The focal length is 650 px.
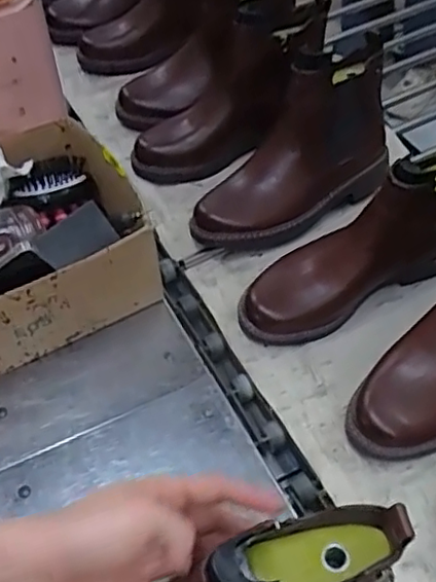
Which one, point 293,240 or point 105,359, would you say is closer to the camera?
point 105,359

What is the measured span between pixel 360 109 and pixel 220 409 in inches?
14.60

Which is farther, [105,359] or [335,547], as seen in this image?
[105,359]

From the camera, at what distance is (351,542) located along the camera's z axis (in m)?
0.37

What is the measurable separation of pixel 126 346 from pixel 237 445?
148 millimetres

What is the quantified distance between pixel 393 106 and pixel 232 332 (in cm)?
40.8

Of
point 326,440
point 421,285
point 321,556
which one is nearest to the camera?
point 321,556

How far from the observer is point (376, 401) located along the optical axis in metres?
0.56

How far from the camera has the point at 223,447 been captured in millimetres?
554

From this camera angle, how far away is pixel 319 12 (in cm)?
74.9

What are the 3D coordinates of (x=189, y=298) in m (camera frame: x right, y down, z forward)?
(-0.030, 0.009, 0.694)

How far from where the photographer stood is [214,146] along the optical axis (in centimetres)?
78.6

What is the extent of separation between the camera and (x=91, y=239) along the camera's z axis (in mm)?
562

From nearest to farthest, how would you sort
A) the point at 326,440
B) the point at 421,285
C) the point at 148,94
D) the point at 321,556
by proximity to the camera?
the point at 321,556
the point at 326,440
the point at 421,285
the point at 148,94

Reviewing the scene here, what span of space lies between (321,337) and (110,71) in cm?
55.1

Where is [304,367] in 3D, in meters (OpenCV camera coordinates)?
(0.084, 0.074, 0.629)

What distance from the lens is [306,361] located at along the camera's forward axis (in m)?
0.63

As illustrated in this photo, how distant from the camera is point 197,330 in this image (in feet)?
2.19

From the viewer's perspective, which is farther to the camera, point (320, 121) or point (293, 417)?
point (320, 121)

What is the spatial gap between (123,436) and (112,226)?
7.35 inches

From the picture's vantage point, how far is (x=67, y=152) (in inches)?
26.73

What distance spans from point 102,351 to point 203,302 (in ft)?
0.41

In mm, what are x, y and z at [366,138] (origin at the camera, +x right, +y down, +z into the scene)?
(164, -168, 740)
